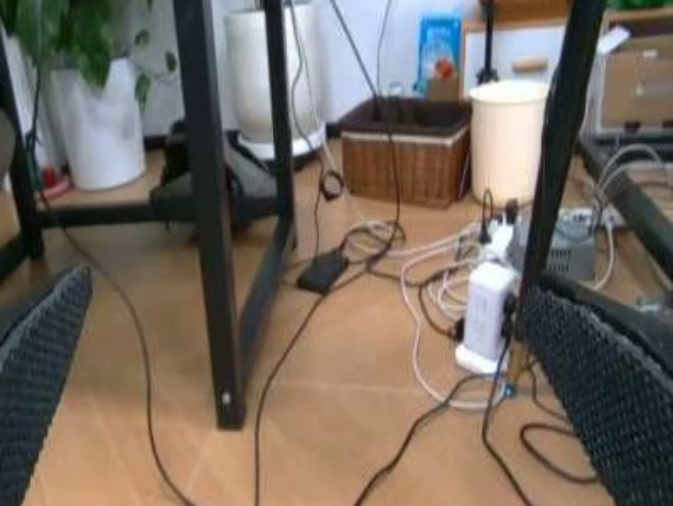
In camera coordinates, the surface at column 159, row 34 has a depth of 92.5 in.
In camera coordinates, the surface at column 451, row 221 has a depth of 70.6 in.
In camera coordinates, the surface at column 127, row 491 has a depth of 36.6 in.
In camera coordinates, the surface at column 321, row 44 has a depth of 100.2 in.
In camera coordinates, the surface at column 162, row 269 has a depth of 64.7 in.
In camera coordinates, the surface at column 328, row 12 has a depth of 98.3 in.
